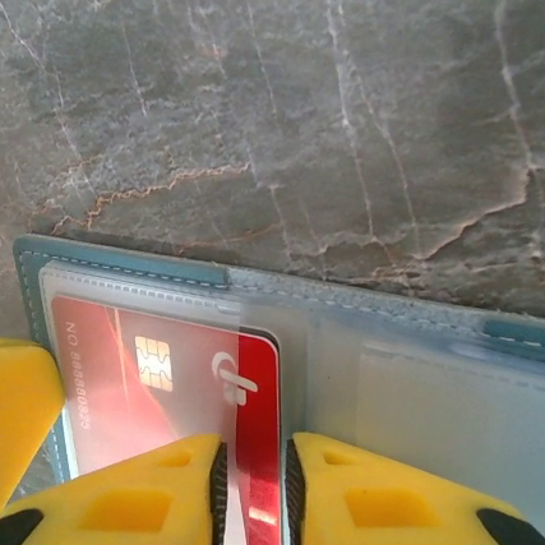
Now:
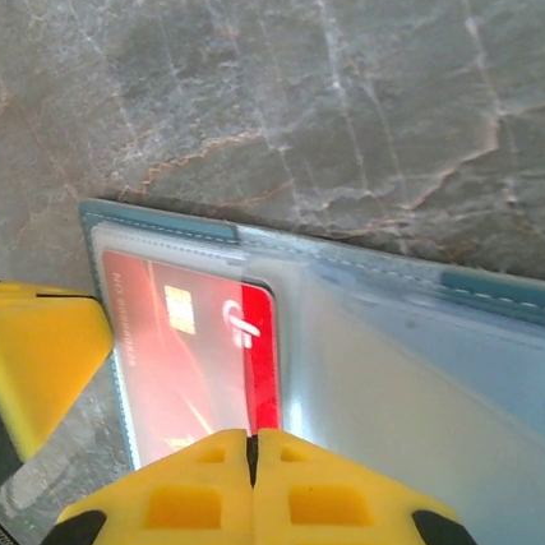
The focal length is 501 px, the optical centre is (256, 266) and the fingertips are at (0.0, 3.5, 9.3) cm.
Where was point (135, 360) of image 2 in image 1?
[91, 423]
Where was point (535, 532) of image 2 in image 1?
out of view
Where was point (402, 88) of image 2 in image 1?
[423, 132]
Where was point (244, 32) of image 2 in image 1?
[233, 54]
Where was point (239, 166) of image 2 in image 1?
[217, 202]
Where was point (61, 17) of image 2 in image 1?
out of view
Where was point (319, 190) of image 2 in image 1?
[316, 234]
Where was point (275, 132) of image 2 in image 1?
[265, 167]
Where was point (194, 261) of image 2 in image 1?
[176, 308]
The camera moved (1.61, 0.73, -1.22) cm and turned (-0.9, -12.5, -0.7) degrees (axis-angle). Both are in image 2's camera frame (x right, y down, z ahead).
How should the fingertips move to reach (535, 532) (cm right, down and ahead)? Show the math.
In image 1: out of view, so can't triangulate
Depth by eye: about 7.5 cm
Right of the camera = (x - centre x) * depth / focal length = (535 - 256) * 7.5 / 501 = 4.2 cm
Down from the camera = (y - centre y) * depth / focal length = (532 - 266) * 7.5 / 501 = 4.0 cm
Offset = (right, down, depth) - fingertips = (4.2, 4.0, 7.5) - (0.0, 3.5, 9.3) = (4.2, 0.5, -1.8) cm
Between the fingers? maybe
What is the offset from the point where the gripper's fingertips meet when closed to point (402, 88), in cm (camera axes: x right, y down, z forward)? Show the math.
In image 1: (423, 132)
Lens distortion: small
Corrected for the turn = (423, 132) rotated by (0.9, 12.5, 0.7) degrees = (559, 112)
Shift in x = 559 - 402 = 157 px
Pixels from centre = 559 - 256 = 303 px
Depth = (focal length * move right - pixels from centre * move ahead) / shift = (501 * 1.61 - 303 * (-1.22)) / 157 = (806.61 - (-369.66)) / 157 = 1176.27 / 157 = 7.5 cm
Right of the camera = (x - centre x) * depth / focal length = (402 - 256) * 7.5 / 501 = 2.2 cm
Down from the camera = (y - centre y) * depth / focal length = (88 - 266) * 7.5 / 501 = -2.7 cm
Offset = (right, down, depth) - fingertips = (2.2, -2.7, 7.5) - (0.0, 3.5, 9.3) = (2.2, -6.2, -1.8) cm
Between the fingers? no
